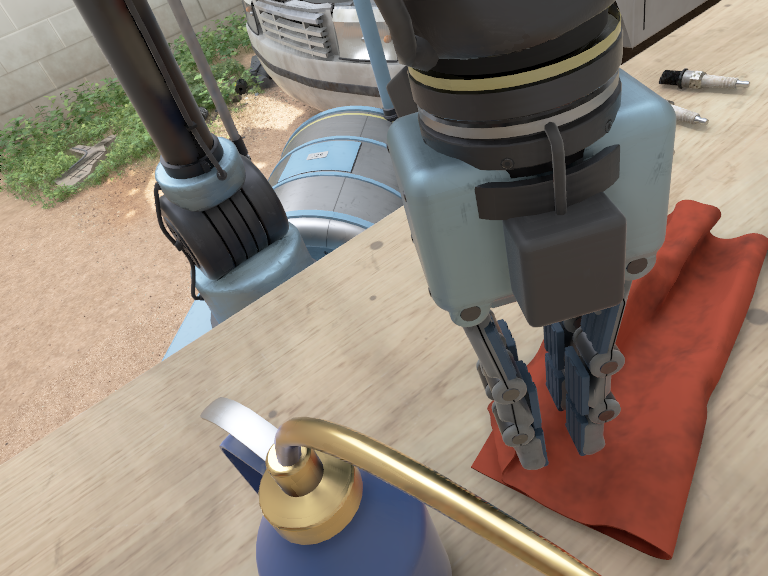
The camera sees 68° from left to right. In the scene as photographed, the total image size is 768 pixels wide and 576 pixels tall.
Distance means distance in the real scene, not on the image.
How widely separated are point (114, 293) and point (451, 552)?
7.441ft

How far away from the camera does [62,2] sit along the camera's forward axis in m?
3.874

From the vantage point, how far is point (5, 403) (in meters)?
1.939

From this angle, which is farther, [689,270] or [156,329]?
[156,329]

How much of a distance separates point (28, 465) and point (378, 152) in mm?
868

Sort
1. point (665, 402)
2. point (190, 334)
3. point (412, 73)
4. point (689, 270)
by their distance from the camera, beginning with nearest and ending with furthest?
point (412, 73), point (665, 402), point (689, 270), point (190, 334)

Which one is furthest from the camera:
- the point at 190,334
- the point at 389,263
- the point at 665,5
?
the point at 665,5

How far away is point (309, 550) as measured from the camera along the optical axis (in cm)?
22.0

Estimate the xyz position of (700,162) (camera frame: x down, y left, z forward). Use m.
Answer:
(-0.105, -0.266, 0.477)

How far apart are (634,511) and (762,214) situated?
0.266 meters

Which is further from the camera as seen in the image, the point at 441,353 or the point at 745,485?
the point at 441,353

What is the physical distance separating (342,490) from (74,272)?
263.5cm

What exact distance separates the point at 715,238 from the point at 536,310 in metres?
0.294

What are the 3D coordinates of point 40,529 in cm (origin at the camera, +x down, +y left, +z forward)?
(16.1, 22.9, 37.7)

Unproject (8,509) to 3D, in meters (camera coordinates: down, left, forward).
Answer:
(0.155, 0.263, 0.397)

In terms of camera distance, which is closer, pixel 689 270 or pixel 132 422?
pixel 689 270

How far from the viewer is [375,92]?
194.8cm

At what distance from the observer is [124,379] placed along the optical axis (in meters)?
1.867

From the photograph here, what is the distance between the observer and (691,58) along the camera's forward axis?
1.995 ft

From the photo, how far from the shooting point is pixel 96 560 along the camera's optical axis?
34.9 centimetres

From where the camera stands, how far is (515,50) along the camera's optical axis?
0.143 meters

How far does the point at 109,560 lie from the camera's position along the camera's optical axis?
34.7 cm

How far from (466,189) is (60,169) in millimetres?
3738
